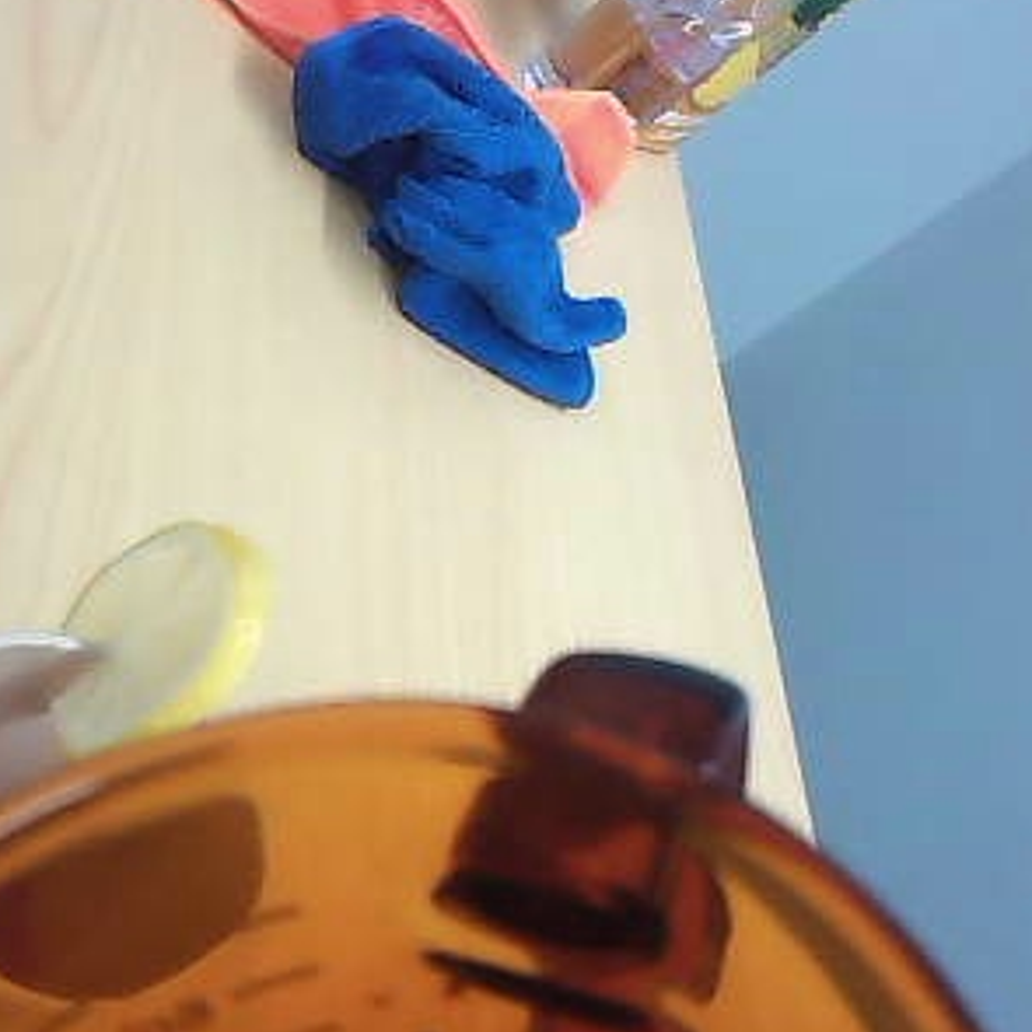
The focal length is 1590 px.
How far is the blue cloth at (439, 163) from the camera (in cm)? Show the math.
True size ≈ 17.7 cm
Edge pixels: (353, 26), (590, 402)
Apparent size = √((590 − 353)² + (402 − 26)²) = 444 px
Distance = focal length × true size / apparent size = 1590 × 17.7 / 444 = 63.4 cm
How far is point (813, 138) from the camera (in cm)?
230.1
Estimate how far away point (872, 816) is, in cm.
202.3
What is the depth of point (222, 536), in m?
0.300
